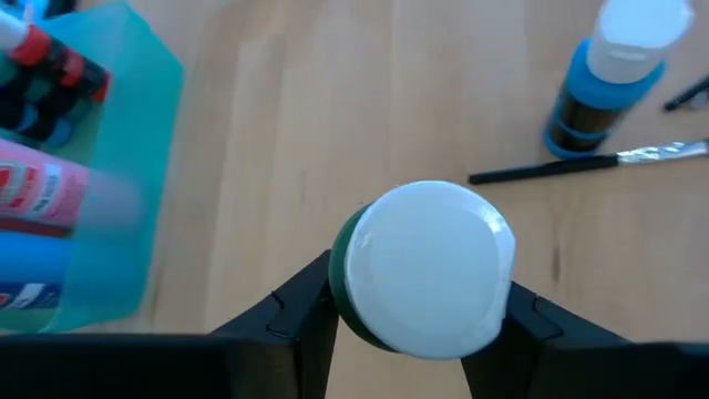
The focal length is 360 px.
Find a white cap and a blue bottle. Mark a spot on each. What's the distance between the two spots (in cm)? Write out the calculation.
White cap: at (640, 26), depth ≈ 12.6 cm
Blue bottle: at (616, 68), depth ≈ 13.5 cm
Gap in the image plane ≈ 1.2 cm
Depth gap = 13.5 - 12.6 = 0.9 cm
Distance = √(gap in the image plane² + depth gap²) = √(1.2² + 0.9²) = 1.5 cm
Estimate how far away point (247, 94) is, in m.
0.306
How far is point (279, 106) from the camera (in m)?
0.292
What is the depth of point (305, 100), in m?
0.285
